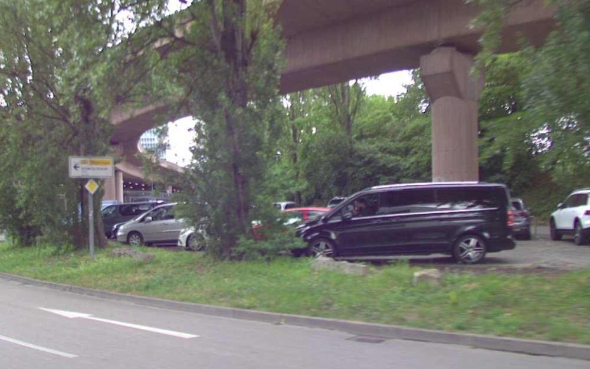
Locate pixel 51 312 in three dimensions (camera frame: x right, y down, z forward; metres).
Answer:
(-4.56, 2.33, 10.39)

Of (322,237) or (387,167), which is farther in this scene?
(387,167)

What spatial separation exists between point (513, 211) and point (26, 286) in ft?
41.1

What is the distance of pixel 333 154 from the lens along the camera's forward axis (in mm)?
51777

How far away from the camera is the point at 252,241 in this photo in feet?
45.3

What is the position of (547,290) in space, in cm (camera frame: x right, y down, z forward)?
(400, 168, 1024)

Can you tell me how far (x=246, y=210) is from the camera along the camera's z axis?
1507 cm

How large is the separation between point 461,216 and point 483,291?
421 centimetres

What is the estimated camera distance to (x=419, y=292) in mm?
10675

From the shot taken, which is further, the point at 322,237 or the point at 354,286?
the point at 322,237

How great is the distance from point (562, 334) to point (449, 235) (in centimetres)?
668

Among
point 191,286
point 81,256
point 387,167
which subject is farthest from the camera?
point 387,167

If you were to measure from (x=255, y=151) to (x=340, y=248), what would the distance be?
3.20 meters

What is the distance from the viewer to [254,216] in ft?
46.9

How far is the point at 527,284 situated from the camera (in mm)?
10758

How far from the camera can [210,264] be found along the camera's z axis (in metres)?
14.6

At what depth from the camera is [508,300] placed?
9.61 m

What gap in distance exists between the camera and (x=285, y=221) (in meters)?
14.9

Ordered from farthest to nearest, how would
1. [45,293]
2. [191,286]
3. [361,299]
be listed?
[45,293]
[191,286]
[361,299]

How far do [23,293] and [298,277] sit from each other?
6.86m

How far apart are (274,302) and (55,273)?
382 inches

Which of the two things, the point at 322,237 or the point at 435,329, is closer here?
the point at 435,329

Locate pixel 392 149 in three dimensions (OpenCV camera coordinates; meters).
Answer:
(7.02, -2.43, 45.89)
